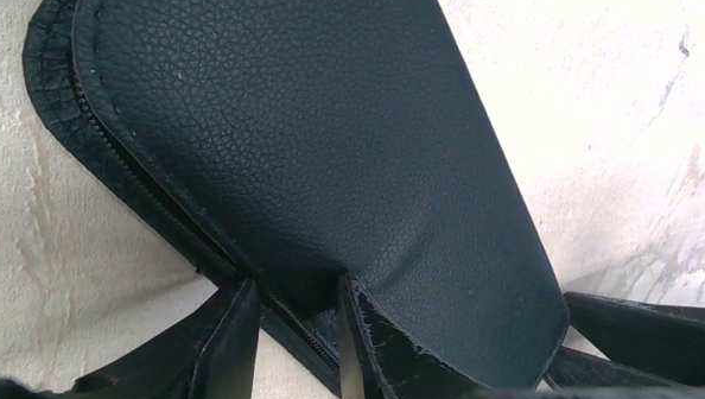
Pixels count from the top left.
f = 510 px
**Question:** distance from camera to the surface at column 697, row 112 in cm?
**Answer:** 28.8

**Question:** Next, the distance between the surface at column 183, row 111 and the surface at column 132, row 118. Report lengths in cm.
**Answer:** 1.2

**Question:** How far would I have to move to get from the surface at column 697, row 112 to the surface at column 588, row 80 in a straight line in cm?
**Answer:** 10.7

**Question:** Which is the more faraway one, the surface at column 588, row 80 or the surface at column 132, row 118?
**Answer:** surface at column 588, row 80

**Question:** The surface at column 634, row 349 and the surface at column 379, row 152: distance in cm?
**Answer:** 18.1

**Question:** what depth is the surface at column 634, row 349 at
Report lengths in cm.
**Answer:** 25.2

